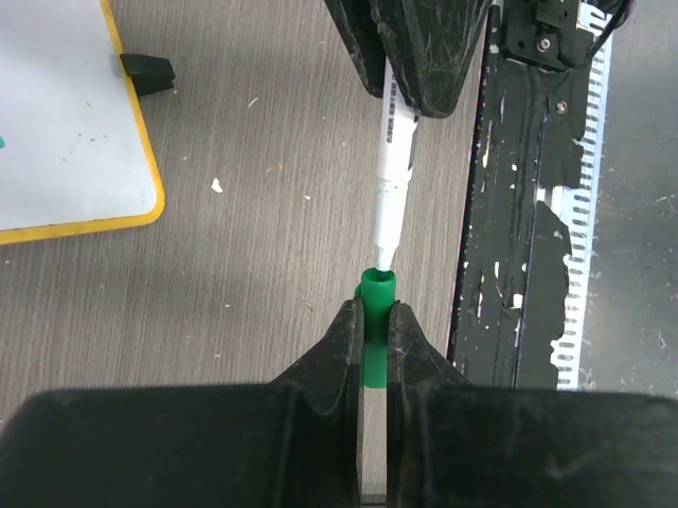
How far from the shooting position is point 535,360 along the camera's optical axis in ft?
1.246

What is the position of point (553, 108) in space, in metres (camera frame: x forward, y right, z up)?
(0.387, 0.189, 0.129)

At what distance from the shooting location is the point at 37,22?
25.4 cm

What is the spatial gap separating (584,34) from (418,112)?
14.95 inches

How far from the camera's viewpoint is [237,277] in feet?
1.070

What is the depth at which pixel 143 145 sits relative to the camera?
28.9 cm

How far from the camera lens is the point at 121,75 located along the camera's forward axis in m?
0.287

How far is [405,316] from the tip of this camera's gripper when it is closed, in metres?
0.025

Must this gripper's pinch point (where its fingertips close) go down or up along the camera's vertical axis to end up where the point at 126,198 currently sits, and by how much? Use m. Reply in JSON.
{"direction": "up", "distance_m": 0.050}

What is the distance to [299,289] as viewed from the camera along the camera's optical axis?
336mm

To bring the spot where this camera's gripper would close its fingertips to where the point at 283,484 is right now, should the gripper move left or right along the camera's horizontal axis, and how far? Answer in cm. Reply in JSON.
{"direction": "left", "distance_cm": 1.6}

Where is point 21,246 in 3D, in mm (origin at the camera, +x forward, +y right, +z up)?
(297, -193, 5)

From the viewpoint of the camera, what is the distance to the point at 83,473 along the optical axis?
0.033 meters

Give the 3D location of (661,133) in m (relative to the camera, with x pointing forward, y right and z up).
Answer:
(0.417, 0.315, 0.118)

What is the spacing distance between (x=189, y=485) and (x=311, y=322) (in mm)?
308

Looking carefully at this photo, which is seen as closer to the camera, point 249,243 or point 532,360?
point 249,243

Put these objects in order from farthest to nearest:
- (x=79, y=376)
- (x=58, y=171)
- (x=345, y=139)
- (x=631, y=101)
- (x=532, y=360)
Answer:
(x=631, y=101) > (x=532, y=360) > (x=345, y=139) > (x=79, y=376) > (x=58, y=171)

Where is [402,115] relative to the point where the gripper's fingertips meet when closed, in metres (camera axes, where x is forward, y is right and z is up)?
(-0.033, 0.005, 0.054)

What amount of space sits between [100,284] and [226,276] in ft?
0.253

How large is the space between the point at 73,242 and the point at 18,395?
98 mm

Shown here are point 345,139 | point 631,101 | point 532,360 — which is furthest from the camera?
point 631,101

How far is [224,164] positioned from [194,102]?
4.6cm

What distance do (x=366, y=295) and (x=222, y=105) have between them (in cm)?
23.7

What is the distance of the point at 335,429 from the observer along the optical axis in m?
0.046

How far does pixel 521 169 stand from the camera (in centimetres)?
38.1

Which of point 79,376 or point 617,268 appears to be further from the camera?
point 617,268

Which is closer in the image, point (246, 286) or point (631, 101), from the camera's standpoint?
point (246, 286)
